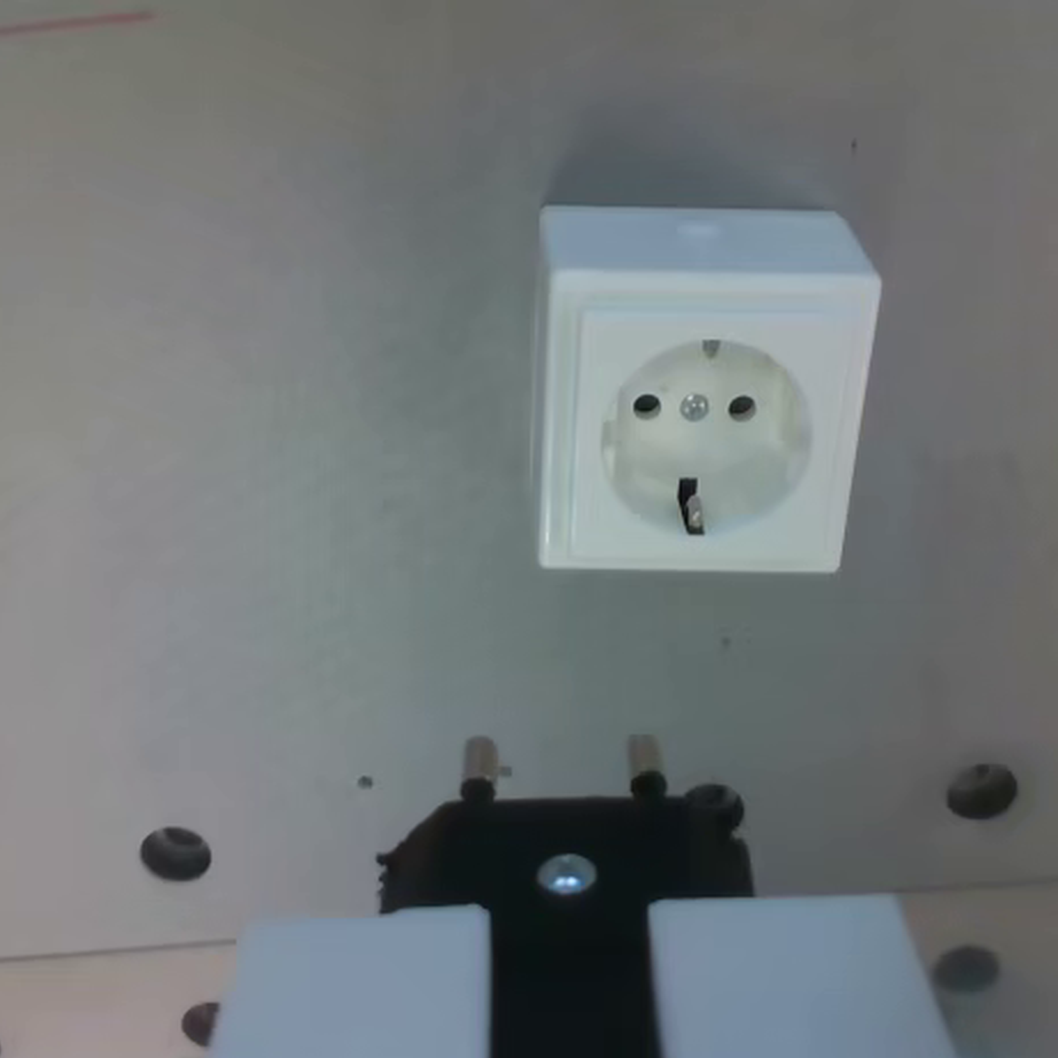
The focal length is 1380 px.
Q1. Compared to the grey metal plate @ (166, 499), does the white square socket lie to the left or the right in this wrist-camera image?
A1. Right

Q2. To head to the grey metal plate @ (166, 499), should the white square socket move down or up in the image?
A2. Down

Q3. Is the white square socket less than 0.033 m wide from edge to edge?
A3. No

